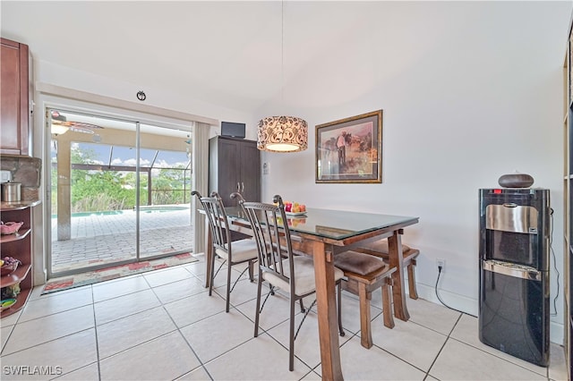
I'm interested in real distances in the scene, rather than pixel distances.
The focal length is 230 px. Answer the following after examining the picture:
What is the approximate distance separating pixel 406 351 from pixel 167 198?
4.70 metres

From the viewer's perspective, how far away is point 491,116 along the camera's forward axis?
1.92 m

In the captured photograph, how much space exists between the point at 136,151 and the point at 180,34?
179 centimetres

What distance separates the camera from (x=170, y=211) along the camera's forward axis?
5.23 meters

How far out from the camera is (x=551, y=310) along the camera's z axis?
172 cm

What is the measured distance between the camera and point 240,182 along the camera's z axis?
389 centimetres

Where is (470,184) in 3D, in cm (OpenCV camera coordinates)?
(163, -5, 203)

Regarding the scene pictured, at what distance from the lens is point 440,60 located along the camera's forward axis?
218 cm

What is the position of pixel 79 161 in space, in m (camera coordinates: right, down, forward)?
(-2.99, -0.42, 3.29)

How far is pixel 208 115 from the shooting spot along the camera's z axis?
3.82 m

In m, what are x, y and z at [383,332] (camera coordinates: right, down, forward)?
(0.75, 1.10, 1.77)

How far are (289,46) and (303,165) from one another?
1.63 metres

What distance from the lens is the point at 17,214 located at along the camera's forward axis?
237 centimetres

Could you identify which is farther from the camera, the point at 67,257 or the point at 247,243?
the point at 67,257

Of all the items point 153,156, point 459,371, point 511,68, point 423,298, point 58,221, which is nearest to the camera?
point 459,371

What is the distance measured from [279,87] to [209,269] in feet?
9.76

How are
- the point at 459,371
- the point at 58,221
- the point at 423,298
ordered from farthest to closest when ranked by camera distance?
the point at 58,221 → the point at 423,298 → the point at 459,371

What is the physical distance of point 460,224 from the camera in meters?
2.08

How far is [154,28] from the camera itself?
98.3 inches

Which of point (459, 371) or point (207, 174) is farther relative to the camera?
point (207, 174)

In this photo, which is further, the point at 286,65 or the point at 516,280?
the point at 286,65

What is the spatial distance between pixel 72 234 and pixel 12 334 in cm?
227

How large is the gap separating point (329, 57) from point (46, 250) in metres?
4.26
